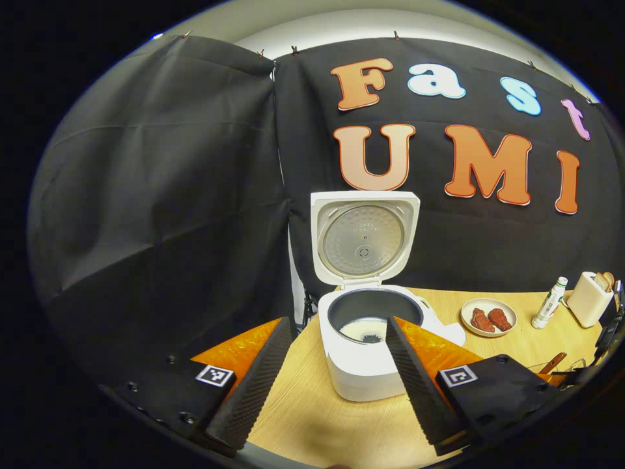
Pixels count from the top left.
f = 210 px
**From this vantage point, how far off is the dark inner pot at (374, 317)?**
About 49.3 centimeters.

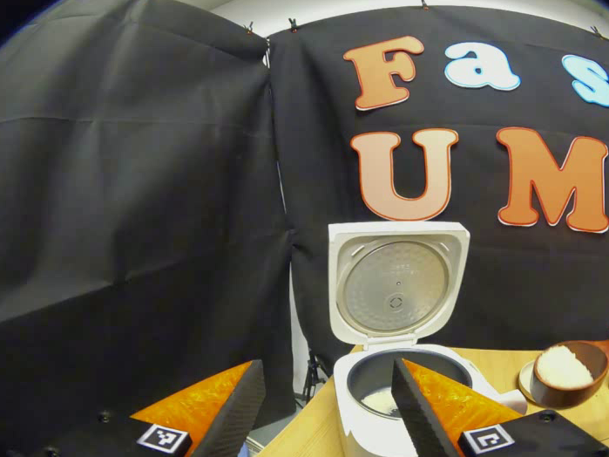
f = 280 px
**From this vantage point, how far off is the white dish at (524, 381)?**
About 38.3 centimeters.

